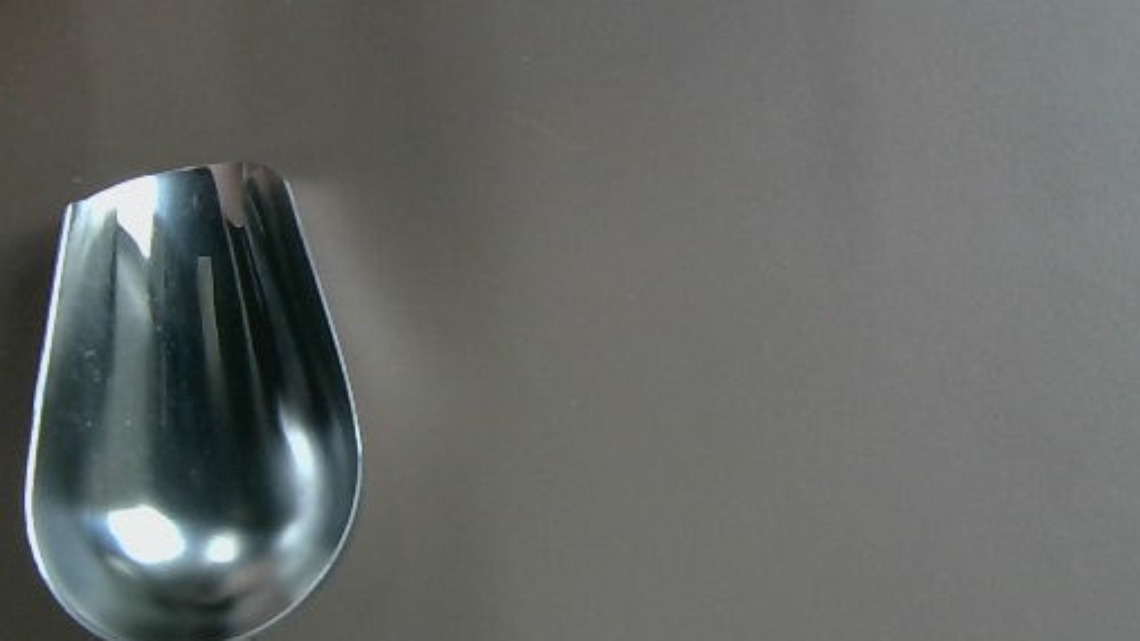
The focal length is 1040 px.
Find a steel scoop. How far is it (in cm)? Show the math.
Location: (190, 448)
Endpoints: (25, 473), (356, 510)
Apparent size = √((356 - 25)² + (510 - 473)²) = 333 px
Physical size ≈ 9.8 cm
Depth = focal length × physical size / apparent size = 1040 × 9.8 / 333 = 30.6 cm
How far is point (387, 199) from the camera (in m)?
0.34
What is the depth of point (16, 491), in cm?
33.7
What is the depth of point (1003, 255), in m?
0.34
